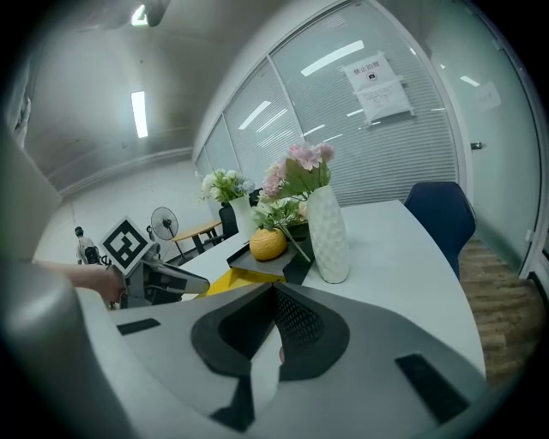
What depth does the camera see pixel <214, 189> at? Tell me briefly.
In this image, the depth of pixel <214, 189> is roughly 40.9 cm.

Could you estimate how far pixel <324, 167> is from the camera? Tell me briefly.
Pixel <324, 167> sits 23.7 cm from the camera.

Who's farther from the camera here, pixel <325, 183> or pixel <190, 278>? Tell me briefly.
Ranking pixel <325, 183> and pixel <190, 278> by depth, the farther comes out as pixel <325, 183>.

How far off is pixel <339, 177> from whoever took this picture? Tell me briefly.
The camera sees pixel <339, 177> at a depth of 97.4 cm.

